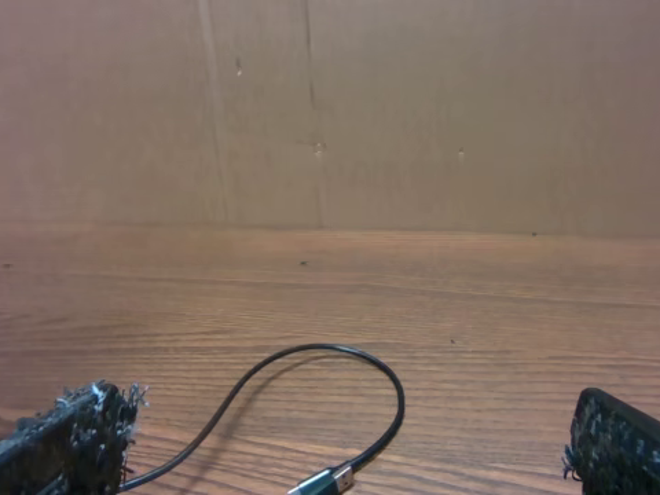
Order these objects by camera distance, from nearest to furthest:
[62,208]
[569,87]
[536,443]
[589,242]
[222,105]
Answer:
[536,443] → [569,87] → [589,242] → [222,105] → [62,208]

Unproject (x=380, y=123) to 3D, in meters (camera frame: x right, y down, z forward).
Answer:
(0.066, -0.162, 0.578)

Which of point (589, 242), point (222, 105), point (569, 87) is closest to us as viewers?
point (569, 87)

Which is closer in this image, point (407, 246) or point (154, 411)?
point (154, 411)

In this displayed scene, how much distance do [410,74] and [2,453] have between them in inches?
21.99

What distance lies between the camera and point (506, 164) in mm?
559

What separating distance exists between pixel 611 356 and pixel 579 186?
0.27 meters

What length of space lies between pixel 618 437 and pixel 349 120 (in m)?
0.55

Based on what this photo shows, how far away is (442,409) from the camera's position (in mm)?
329

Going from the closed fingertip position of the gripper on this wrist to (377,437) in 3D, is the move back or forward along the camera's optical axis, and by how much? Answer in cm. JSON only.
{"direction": "forward", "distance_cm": 21.6}

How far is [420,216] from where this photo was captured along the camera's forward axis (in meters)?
0.61

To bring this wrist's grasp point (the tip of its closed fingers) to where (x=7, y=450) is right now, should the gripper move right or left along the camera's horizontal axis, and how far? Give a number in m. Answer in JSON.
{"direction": "left", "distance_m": 0.051}

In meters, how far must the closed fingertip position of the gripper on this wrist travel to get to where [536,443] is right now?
0.26

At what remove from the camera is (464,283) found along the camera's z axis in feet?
1.59

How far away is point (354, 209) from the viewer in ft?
2.08

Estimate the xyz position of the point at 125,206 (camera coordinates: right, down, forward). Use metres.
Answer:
(-0.320, -0.064, 0.722)

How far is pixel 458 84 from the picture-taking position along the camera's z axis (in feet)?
1.76

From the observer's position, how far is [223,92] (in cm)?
61.2

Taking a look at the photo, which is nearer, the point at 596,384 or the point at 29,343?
the point at 596,384

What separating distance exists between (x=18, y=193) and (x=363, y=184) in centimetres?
57.7

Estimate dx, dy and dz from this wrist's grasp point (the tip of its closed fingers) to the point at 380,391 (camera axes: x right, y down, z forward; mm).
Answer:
(34, 79, 256)

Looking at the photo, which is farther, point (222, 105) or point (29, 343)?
point (222, 105)

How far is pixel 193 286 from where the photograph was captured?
0.53m

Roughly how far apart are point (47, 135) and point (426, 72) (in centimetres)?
57.6

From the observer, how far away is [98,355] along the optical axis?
426 mm

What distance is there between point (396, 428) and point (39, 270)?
0.52 m

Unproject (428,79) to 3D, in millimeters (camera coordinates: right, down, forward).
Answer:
(122, -208, 542)
